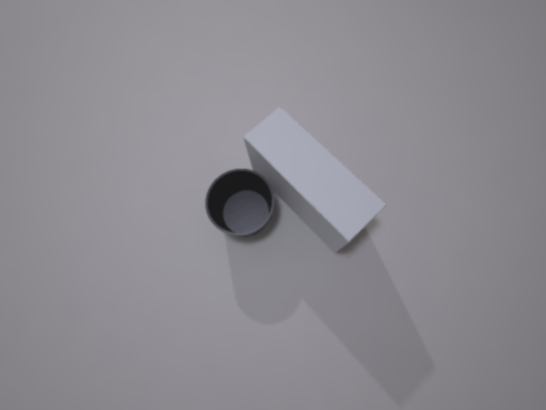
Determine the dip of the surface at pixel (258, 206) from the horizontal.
0 deg
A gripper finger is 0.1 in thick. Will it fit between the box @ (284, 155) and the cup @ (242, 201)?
yes
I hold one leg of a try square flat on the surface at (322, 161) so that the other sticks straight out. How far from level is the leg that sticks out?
90 deg
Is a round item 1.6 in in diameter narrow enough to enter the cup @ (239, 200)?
yes
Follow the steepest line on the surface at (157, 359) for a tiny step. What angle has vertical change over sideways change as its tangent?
0 deg
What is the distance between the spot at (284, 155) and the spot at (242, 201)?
3.5 in
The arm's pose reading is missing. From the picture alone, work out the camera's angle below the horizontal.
74 deg
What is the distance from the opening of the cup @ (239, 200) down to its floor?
1.7 in
